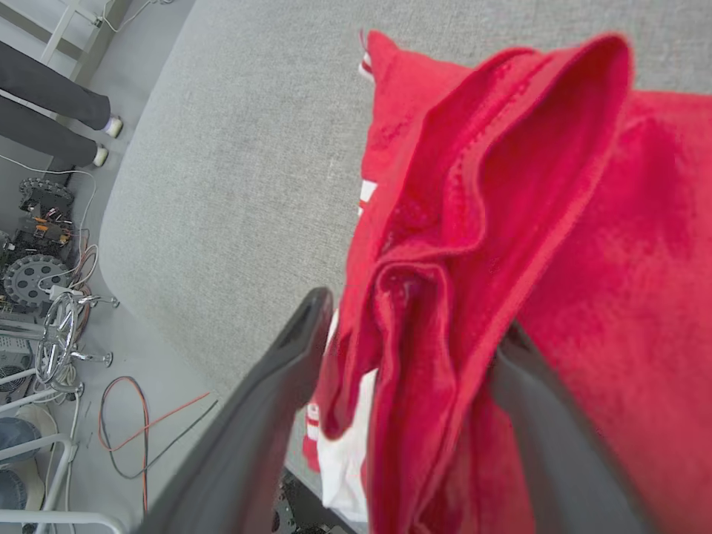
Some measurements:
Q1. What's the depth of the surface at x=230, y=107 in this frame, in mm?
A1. 268 mm or so.

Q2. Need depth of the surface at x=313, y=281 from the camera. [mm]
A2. About 178 mm.

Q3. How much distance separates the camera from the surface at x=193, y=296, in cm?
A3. 24.0 cm from the camera.

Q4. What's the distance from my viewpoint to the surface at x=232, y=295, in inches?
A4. Estimated at 8.5 in.

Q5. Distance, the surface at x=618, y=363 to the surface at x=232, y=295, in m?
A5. Straight line: 0.188 m.

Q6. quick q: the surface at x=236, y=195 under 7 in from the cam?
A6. nope

